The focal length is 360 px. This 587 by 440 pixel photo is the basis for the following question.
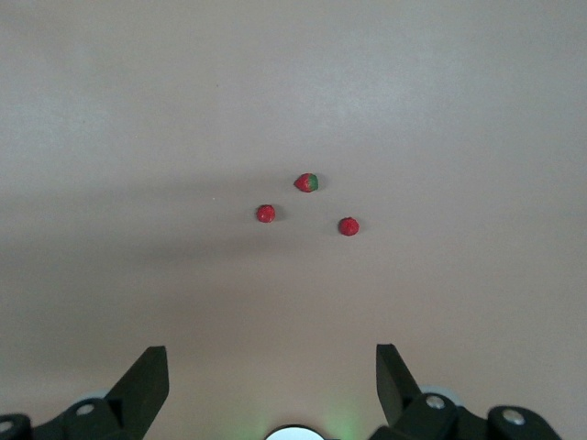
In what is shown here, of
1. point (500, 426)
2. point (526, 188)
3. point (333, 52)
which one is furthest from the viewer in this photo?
point (526, 188)

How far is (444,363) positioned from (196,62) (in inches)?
27.61

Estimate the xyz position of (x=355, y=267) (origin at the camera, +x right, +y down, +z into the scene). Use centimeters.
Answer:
(10.7, 8.2, 64.0)

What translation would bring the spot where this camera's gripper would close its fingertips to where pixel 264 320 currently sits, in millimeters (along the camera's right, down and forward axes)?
(-48, 128, 508)

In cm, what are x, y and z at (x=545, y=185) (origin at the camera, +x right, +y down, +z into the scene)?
(41.9, -6.0, 59.0)

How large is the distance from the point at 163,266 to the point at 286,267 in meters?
0.227

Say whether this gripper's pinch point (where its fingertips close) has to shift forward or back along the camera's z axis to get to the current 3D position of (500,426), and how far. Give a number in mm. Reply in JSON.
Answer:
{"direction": "back", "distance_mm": 71}

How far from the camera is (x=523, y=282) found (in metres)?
0.636

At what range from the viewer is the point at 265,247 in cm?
63.7

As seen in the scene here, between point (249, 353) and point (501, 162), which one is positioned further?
point (249, 353)

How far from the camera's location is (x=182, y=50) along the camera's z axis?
560 millimetres

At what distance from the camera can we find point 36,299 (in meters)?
0.678

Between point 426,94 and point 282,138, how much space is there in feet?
0.785

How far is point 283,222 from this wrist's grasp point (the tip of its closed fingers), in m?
0.463

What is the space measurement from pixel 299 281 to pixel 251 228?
0.430ft

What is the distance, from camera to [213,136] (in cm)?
59.1

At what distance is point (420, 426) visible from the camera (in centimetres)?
9.4

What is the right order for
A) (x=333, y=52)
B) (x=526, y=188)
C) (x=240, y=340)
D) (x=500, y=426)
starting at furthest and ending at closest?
(x=240, y=340) > (x=526, y=188) > (x=333, y=52) > (x=500, y=426)

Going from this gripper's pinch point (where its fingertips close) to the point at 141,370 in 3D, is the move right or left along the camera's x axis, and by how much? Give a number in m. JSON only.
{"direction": "left", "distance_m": 0.045}

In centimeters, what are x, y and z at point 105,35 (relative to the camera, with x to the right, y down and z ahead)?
(-30.1, -29.6, 55.8)

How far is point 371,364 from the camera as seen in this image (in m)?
0.688

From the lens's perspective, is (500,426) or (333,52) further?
(333,52)

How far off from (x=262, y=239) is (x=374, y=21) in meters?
0.395

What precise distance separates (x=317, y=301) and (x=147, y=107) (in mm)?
448

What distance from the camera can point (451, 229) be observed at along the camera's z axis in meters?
0.616

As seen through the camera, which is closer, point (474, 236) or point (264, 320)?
point (474, 236)

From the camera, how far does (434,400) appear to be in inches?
4.08
